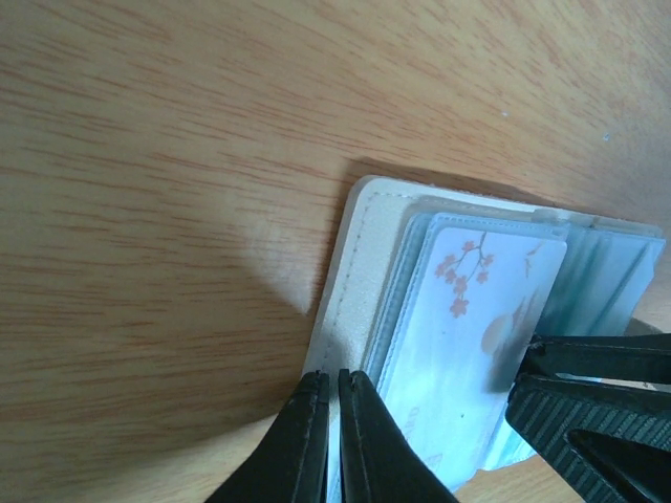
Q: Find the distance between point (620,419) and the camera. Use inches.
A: 4.0
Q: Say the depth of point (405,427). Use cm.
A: 11.0
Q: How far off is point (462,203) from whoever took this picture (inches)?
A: 3.9
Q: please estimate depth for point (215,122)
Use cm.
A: 6.6
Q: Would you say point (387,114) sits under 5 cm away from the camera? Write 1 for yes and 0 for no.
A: 0
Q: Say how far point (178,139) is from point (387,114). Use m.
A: 0.041
